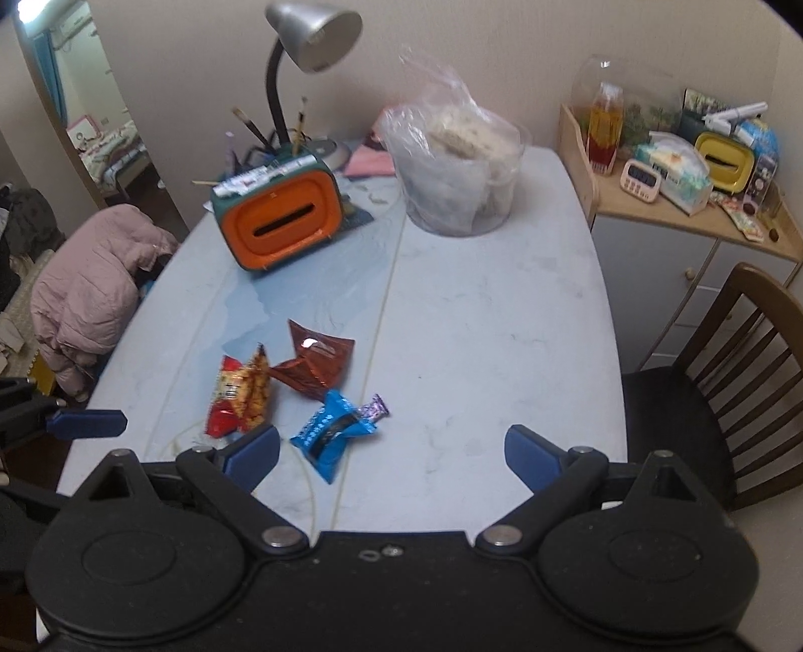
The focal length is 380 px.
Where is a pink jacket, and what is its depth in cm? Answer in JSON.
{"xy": [91, 282], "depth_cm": 78.9}
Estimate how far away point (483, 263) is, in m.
0.536
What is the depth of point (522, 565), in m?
0.050
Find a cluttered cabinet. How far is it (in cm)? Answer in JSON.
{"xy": [674, 214], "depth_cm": 52.7}
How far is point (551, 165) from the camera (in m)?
0.682
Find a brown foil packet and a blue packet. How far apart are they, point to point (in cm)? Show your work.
Brown foil packet: pixel (313, 364), depth ≈ 41.2 cm
Blue packet: pixel (332, 430), depth ≈ 37.7 cm
Difference across the image ≈ 7.2 cm
Depth difference = 41.2 − 37.7 = 3.5 cm
Distance = √(difference across the image² + depth difference²) = √(7.2² + 3.5²) = 8.0 cm
